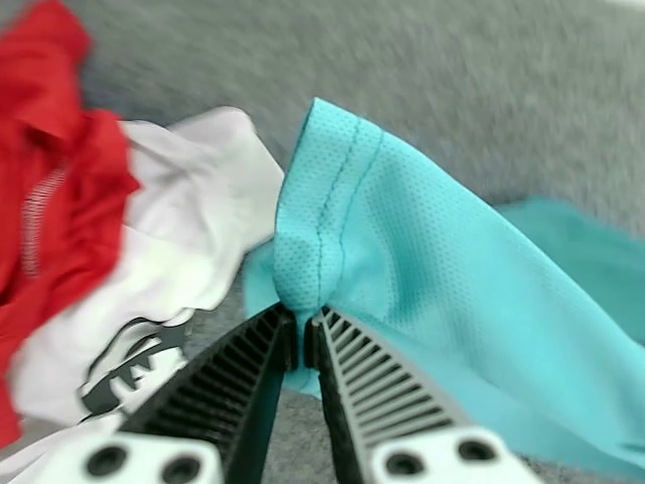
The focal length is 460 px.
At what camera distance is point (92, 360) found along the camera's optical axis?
26.9 cm

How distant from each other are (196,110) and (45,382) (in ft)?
0.649

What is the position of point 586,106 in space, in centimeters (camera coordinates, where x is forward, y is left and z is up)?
(35.1, -20.7, 10.1)

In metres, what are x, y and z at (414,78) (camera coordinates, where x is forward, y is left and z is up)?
(0.344, -0.075, 0.120)

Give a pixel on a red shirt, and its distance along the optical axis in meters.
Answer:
[56, 180], 0.256 meters

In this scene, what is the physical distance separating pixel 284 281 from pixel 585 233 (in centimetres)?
26.3

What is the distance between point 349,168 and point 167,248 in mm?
191

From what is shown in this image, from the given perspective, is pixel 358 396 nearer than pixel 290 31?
Yes

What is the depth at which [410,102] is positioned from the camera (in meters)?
0.340

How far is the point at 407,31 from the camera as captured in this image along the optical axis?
35.1 cm

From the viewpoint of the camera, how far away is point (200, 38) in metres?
0.337

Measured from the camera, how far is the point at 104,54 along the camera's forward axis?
327 mm

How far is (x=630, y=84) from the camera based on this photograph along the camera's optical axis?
0.360m

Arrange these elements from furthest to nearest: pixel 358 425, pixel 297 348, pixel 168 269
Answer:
pixel 168 269 → pixel 297 348 → pixel 358 425

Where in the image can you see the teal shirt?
(404,253)

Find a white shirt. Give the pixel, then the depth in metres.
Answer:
(180,253), 0.288 metres

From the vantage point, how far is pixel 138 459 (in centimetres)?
7.1

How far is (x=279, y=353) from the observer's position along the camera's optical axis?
0.118 m

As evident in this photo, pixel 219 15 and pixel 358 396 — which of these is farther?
pixel 219 15

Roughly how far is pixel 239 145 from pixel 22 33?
147 mm
